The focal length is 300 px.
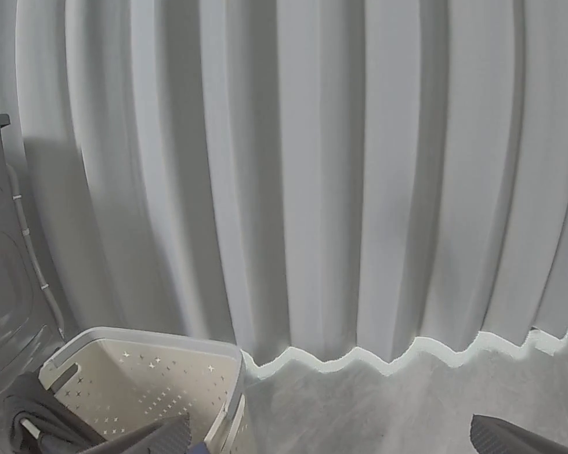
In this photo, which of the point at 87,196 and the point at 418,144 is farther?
the point at 87,196

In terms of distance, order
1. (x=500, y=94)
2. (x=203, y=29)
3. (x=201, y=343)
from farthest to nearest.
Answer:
(x=203, y=29), (x=500, y=94), (x=201, y=343)

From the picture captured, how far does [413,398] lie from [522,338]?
45.2 centimetres

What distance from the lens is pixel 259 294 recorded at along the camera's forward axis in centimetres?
80.8

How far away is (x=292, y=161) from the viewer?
0.742m

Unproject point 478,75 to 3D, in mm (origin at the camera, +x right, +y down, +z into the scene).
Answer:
(451, -383, 606)

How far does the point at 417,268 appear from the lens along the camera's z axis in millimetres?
737

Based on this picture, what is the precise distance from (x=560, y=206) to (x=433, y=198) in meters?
0.379

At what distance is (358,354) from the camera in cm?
90.4

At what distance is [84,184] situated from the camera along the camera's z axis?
755mm

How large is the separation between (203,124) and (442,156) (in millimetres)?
613

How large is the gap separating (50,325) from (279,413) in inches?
27.20

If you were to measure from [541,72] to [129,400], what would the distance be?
129.0 centimetres

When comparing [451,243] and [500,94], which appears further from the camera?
[451,243]

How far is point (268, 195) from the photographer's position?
766 millimetres

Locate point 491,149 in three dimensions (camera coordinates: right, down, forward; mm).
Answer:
(500, -206, 633)

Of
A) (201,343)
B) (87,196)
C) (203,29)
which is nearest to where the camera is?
(201,343)

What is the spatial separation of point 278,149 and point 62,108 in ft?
2.115

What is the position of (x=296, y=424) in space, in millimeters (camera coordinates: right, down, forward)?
(21, 506, 676)

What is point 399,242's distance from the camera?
0.714 metres

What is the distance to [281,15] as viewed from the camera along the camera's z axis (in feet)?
2.152

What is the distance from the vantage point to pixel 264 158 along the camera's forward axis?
2.420ft

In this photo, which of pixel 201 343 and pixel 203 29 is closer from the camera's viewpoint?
pixel 201 343
